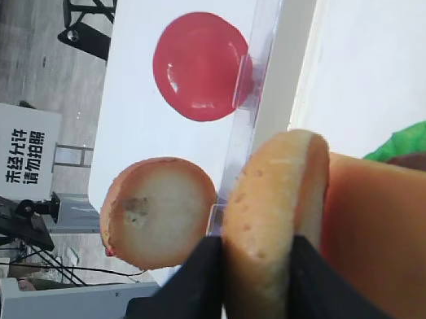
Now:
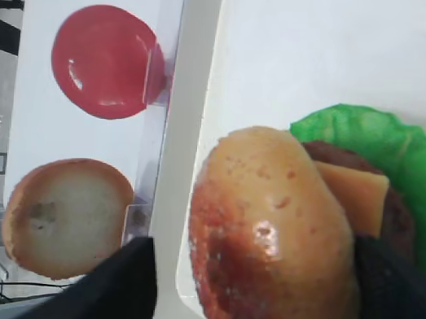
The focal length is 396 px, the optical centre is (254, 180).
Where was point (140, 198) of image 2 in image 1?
[221, 198]
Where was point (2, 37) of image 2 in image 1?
[85, 39]
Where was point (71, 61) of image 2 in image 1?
[169, 65]
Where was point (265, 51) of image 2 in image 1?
[362, 57]
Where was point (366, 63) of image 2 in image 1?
out of view
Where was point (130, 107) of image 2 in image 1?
[219, 110]
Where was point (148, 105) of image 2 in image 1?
[236, 109]
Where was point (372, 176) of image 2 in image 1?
out of view
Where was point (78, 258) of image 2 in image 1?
[164, 251]
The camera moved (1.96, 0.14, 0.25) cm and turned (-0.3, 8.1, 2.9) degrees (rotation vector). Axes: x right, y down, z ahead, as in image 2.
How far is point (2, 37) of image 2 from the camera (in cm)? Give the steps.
Match in image 1: (85, 39)
Lens distortion: small
With the camera's turn undone = (85, 39) rotated by (0.3, -8.1, -2.9) degrees = (6, 37)
Shift in x = 6 - 2 = 4 px, too small to triangulate
Estimated depth ≈ 182.1 cm
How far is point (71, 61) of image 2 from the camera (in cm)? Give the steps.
Match in image 1: (169, 65)
Lens distortion: small
With the camera's turn undone = (169, 65) rotated by (0.3, -8.1, -2.9) degrees = (102, 64)
Shift in x = 102 - 71 = 31 px
Pixels from centre = 102 - 254 = -152 px
Depth = (focal length * move right - pixels from centre * move ahead) / shift = (396 * 1.96 - (-152) * 0.25) / 31 = (776.16 - (-38)) / 31 = 814.16 / 31 = 26.3 cm
